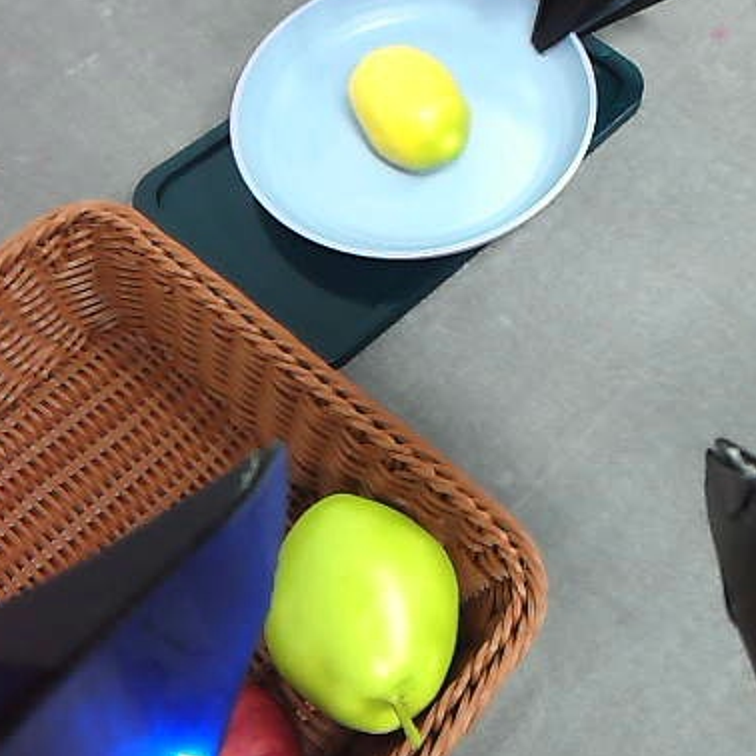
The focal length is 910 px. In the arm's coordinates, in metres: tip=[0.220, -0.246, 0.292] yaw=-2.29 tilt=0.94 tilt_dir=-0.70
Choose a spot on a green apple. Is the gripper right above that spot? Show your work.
Green apple: pixel (361, 623)
Spot straight below the gripper: (525, 742)
Gap right in the picture ≈ -0.054 m
Gap up in the picture ≈ 0.026 m
Picture right, in the arm's axes = (cos(yaw), sin(yaw)) = (cos(-2.29), sin(-2.29)) = (-0.659, -0.752)
Picture up, in the arm's axes = (-sin(yaw), cos(yaw)) = (0.752, -0.659)
Move = gap right × picture right + gap up × picture up = -0.054 × (-0.659, -0.752) + 0.026 × (0.752, -0.659) = (0.055, 0.023) m
Target = tip + move = (0.220, -0.246) + (0.055, 0.023) = (0.275, -0.223) m
Length of the move = √(0.055² + 0.023²) = 0.060 m
Lined up (within 0.02 m)? 0.060 ≥ 0.02, so no
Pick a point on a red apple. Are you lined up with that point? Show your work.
Red apple: pixel (259, 733)
Spot straight below the gripper: (525, 742)
Gap right in the picture ≈ -0.089 m
Gap up in the picture ≈ -0.005 m
Picture right, in the arm's axes = (cos(yaw), sin(yaw)) = (cos(-2.29), sin(-2.29)) = (-0.659, -0.752)
Picture up, in the arm's axes = (-sin(yaw), cos(yaw)) = (0.752, -0.659)
Move = gap right × picture right + gap up × picture up = -0.089 × (-0.659, -0.752) + (-0.005) × (0.752, -0.659) = (0.055, 0.070) m
Target = tip + move = (0.220, -0.246) + (0.055, 0.070) = (0.275, -0.176) m
Length of the move = √(0.055² + 0.070²) = 0.089 m
Lined up (within 0.02 m)? 0.089 ≥ 0.02, so no
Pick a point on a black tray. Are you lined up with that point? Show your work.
Black tray: pixel (335, 299)
Spot straight below the gripper: (525, 742)
Gap right in the picture ≈ -0.093 m
Gap up in the picture ≈ 0.203 m
Picture right, in the arm's axes = (cos(yaw), sin(yaw)) = (cos(-2.29), sin(-2.29)) = (-0.659, -0.752)
Picture up, in the arm's axes = (-sin(yaw), cos(yaw)) = (0.752, -0.659)
Move = gap right × picture right + gap up × picture up = -0.093 × (-0.659, -0.752) + 0.203 × (0.752, -0.659) = (0.214, -0.064) m
Target = tip + move = (0.220, -0.246) + (0.214, -0.064) = (0.434, -0.310) m
Length of the move = √(0.214² + (-0.064)²) = 0.223 m
Lined up (within 0.02 m)? 0.223 ≥ 0.02, so no
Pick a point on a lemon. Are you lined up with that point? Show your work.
Lemon: pixel (411, 107)
Spot straight below the gripper: (525, 742)
Gap right in the picture ≈ -0.051 m
Gap up in the picture ≈ 0.285 m
Picture right, in the arm's axes = (cos(yaw), sin(yaw)) = (cos(-2.29), sin(-2.29)) = (-0.659, -0.752)
Picture up, in the arm's axes = (-sin(yaw), cos(yaw)) = (0.752, -0.659)
Move = gap right × picture right + gap up × picture up = -0.051 × (-0.659, -0.752) + 0.285 × (0.752, -0.659) = (0.248, -0.149) m
Target = tip + move = (0.220, -0.246) + (0.248, -0.149) = (0.468, -0.395) m
Length of the move = √(0.248² + (-0.149)²) = 0.289 m
Lined up (within 0.02 m)? 0.289 ≥ 0.02, so no
